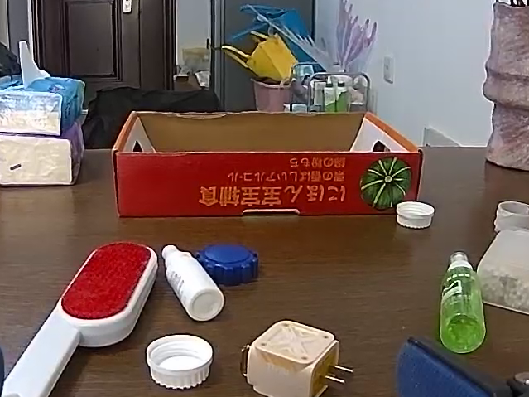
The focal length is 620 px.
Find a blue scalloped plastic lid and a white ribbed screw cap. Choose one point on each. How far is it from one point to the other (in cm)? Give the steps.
Blue scalloped plastic lid: at (228, 263), depth ≈ 50.7 cm
White ribbed screw cap: at (179, 360), depth ≈ 37.5 cm
Offset across the image ≈ 5.8 cm
Depth offset = 50.7 − 37.5 = 13.2 cm
Distance = √(offset across the image² + depth offset²) = √(5.8² + 13.2²) = 14.4 cm
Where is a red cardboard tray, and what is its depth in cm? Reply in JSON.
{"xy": [264, 181], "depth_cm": 64.3}
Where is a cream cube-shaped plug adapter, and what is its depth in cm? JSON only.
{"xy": [293, 360], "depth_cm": 34.4}
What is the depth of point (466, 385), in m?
0.106
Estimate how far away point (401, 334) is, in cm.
42.6
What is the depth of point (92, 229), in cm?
62.8
